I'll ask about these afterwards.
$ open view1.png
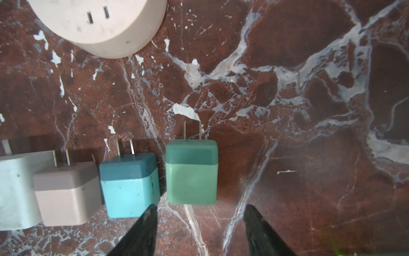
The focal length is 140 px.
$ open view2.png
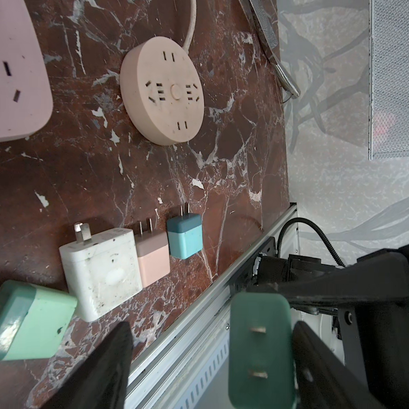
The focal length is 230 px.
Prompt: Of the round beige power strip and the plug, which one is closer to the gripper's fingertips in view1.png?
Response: The plug

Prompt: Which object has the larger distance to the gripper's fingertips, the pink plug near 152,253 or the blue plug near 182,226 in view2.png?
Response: The blue plug

